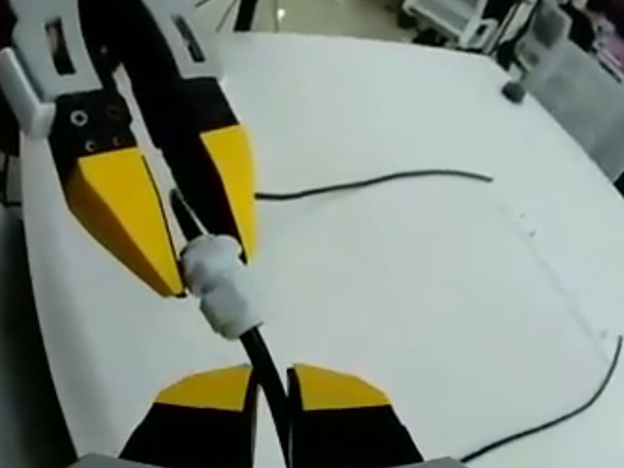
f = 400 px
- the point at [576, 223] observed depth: 62.6 centimeters.
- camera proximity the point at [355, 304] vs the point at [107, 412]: The point at [107, 412].
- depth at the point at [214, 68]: 14.0 centimeters.
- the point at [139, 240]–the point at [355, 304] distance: 27.1 centimeters.
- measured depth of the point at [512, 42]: 241.4 centimeters.
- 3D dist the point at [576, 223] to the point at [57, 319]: 78.4 centimeters.
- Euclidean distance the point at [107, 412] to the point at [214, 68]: 23.1 centimeters.
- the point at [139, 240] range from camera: 11.2 centimeters.
